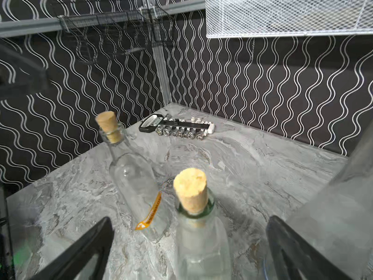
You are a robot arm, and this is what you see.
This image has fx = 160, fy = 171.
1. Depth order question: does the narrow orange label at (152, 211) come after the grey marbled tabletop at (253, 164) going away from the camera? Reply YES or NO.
NO
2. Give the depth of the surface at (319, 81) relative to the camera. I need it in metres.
It's roughly 0.438 m from the lens.
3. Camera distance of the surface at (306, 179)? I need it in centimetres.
Depth: 40.7 cm.
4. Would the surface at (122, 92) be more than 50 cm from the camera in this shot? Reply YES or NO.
YES
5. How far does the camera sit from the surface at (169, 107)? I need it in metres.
I'd estimate 0.838 m.
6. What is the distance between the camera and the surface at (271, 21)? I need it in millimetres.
Roughly 339 mm.
